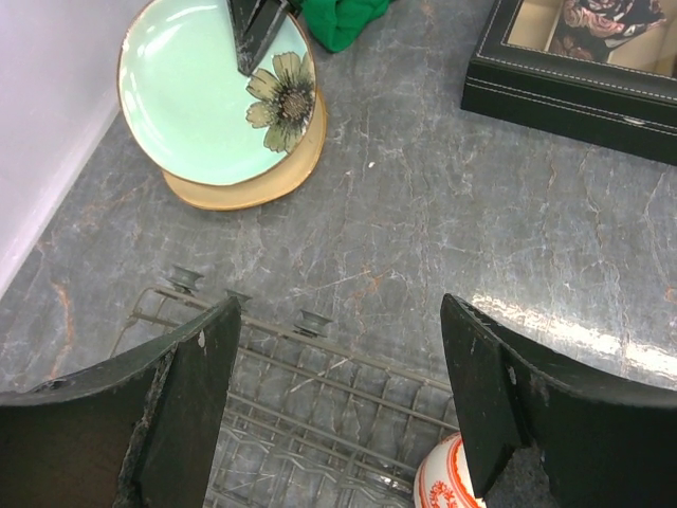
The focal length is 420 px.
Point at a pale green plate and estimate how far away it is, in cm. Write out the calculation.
Pixel: (215, 126)
Edge pixels: (119, 92), (314, 92)
Size in pixels = 314 - 119 = 195 px
Physical size ≈ 19.4 cm
Distance = focal length * physical size / size in pixels = 420 * 19.4 / 195 = 41.8 cm
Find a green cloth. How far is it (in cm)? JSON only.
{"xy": [336, 21], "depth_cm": 48.4}
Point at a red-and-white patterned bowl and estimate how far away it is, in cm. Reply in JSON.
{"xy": [442, 486], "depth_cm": 28.3}
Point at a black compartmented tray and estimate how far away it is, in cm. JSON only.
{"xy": [579, 69], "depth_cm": 37.6}
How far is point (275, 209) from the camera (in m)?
0.47
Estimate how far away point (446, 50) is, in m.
0.50
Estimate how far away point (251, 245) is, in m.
0.46
